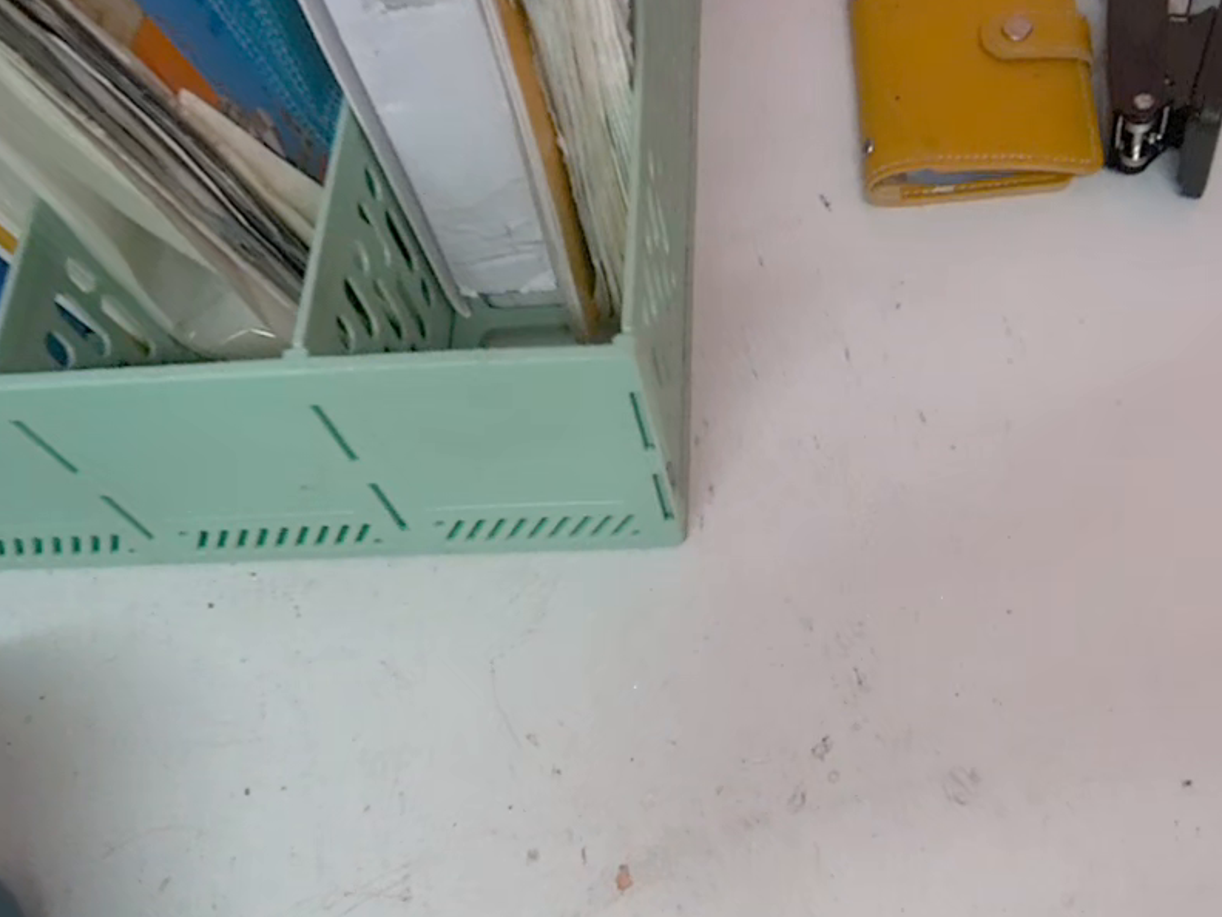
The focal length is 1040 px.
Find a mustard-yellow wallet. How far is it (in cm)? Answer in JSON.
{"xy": [969, 31], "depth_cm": 38.0}
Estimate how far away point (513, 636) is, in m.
0.32
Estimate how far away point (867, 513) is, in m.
0.32
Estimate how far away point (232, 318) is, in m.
0.33
